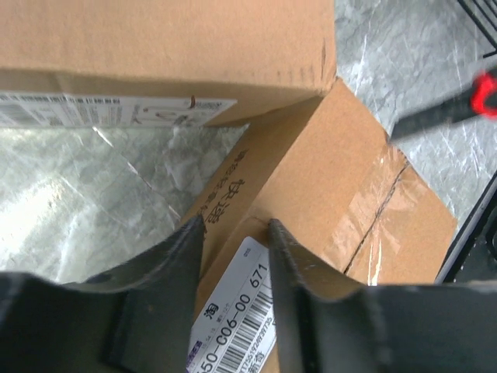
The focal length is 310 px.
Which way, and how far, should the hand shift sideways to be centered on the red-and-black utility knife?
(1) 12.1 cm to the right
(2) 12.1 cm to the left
1
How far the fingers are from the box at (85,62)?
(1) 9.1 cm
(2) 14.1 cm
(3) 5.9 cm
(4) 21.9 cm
1
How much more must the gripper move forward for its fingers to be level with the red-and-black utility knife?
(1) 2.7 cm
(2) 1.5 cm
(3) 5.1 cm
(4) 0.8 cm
3
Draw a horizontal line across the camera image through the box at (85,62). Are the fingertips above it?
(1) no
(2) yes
1
